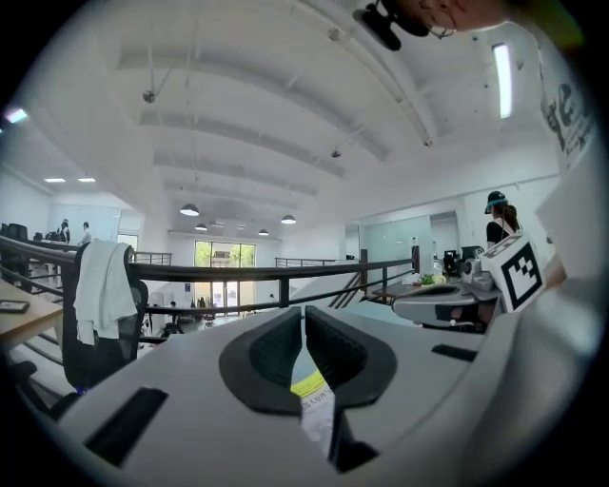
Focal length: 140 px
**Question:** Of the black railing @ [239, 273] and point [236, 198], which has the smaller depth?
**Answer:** The black railing @ [239, 273].

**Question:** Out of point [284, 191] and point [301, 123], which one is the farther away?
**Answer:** Point [284, 191].

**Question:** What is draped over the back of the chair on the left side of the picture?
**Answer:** It is a white cloth that looks like a towel or a piece of clothing.

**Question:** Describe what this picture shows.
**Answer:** A fisheye view from a gripper shows a bright, white, high-ceilinged room with dark railings, hanging lamps, a chair and a few people.

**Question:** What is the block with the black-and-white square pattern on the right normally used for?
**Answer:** Visual tracking by a camera

